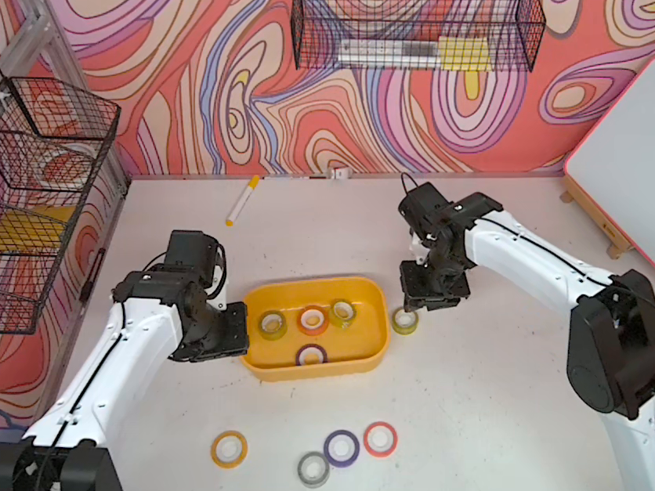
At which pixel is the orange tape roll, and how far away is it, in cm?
(229, 449), 86.8 cm
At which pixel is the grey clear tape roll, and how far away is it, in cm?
(313, 468), 84.5 cm
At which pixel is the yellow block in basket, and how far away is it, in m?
(21, 231), 0.730 m
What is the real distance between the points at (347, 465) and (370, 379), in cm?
14.1
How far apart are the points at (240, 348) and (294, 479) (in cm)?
23.0
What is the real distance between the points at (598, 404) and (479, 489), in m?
0.320
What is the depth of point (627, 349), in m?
0.591
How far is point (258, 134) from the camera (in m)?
1.184
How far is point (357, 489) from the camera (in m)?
0.838
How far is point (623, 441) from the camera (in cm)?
61.4
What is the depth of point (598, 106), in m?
1.137
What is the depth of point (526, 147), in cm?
121.8
